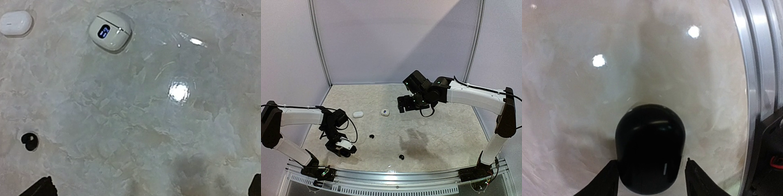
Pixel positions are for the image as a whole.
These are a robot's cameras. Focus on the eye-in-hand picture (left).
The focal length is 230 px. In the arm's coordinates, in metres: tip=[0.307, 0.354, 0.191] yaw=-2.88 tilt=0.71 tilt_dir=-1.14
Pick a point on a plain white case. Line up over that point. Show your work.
Plain white case: at (16, 22)
Where the gripper would land: (174, 155)
Error right in the image ≈ -0.234 m
Error up in the image ≈ 0.189 m
Image right, in the arm's axes = (cos(yaw), sin(yaw)) = (cos(-2.88), sin(-2.88)) = (-0.966, -0.259)
Image up, in the arm's axes = (-sin(yaw), cos(yaw)) = (0.259, -0.966)
Move = error right × image right + error up × image up = -0.234 × (-0.966, -0.259) + 0.189 × (0.259, -0.966) = (0.275, -0.122) m
New position = tip + move = (0.307, 0.354) + (0.275, -0.122) = (0.582, 0.232) m
Length of the move = √(0.275² + (-0.122)²) = 0.301 m
Lined up already (within 0.02 m)? 0.301 ≥ 0.02, so no
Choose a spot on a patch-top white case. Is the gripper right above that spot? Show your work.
Patch-top white case: at (110, 31)
Where the gripper would land: (174, 155)
Error right in the image ≈ -0.073 m
Error up in the image ≈ 0.152 m
Image right, in the arm's axes = (cos(yaw), sin(yaw)) = (cos(-2.88), sin(-2.88)) = (-0.966, -0.259)
Image up, in the arm's axes = (-sin(yaw), cos(yaw)) = (0.259, -0.966)
Move = error right × image right + error up × image up = -0.073 × (-0.966, -0.259) + 0.152 × (0.259, -0.966) = (0.110, -0.128) m
New position = tip + move = (0.307, 0.354) + (0.110, -0.128) = (0.417, 0.226) m
Length of the move = √(0.110² + (-0.128)²) = 0.169 m
Lined up (within 0.02 m)? 0.169 ≥ 0.02, so no
